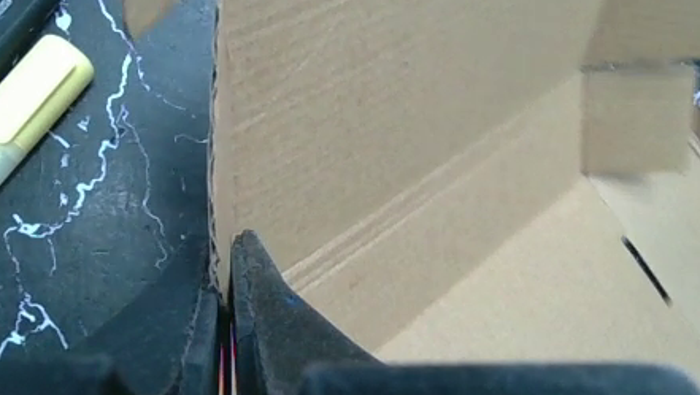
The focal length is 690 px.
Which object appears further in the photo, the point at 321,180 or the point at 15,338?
the point at 15,338

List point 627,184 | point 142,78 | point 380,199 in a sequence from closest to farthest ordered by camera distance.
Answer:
1. point 380,199
2. point 142,78
3. point 627,184

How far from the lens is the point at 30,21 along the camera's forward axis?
0.768ft

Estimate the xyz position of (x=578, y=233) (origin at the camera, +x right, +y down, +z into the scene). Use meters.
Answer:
(0.088, 0.014, 0.287)

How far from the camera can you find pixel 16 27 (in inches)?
9.08

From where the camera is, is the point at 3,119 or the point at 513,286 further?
the point at 513,286

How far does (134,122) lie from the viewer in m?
0.250

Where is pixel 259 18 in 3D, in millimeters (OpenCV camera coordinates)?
(-17, -34, 129)

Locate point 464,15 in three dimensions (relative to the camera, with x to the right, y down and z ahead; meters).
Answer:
(0.028, -0.046, 0.178)

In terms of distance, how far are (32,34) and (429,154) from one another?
15.2 centimetres

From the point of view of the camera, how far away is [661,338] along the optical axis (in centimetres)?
29.2

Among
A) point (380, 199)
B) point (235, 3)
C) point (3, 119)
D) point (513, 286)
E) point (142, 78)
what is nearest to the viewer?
point (235, 3)

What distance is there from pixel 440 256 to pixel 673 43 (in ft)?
0.343

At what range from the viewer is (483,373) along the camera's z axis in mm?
35

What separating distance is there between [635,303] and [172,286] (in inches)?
9.19

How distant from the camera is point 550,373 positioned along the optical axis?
36mm

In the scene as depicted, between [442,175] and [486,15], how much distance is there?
52mm

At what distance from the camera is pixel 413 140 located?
0.638 feet

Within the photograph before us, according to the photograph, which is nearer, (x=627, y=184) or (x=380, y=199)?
(x=380, y=199)

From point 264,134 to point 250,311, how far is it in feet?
0.199

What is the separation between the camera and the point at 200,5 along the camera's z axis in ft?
0.865

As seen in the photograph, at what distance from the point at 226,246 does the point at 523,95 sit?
0.419 feet

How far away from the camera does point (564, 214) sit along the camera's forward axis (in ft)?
0.939
